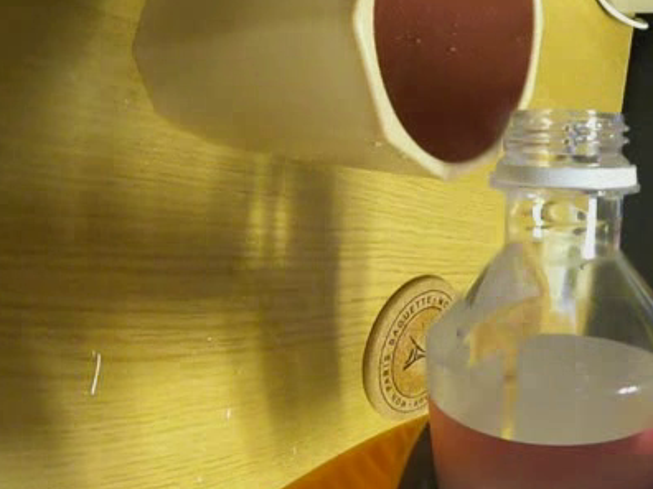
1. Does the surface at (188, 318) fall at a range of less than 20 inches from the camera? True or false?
true
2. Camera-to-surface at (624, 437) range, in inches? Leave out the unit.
3.4
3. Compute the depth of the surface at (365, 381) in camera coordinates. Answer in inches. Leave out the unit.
10.0
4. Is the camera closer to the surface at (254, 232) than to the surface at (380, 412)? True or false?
true
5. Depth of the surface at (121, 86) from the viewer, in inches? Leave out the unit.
6.1
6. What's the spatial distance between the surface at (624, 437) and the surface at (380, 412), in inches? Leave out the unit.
7.3
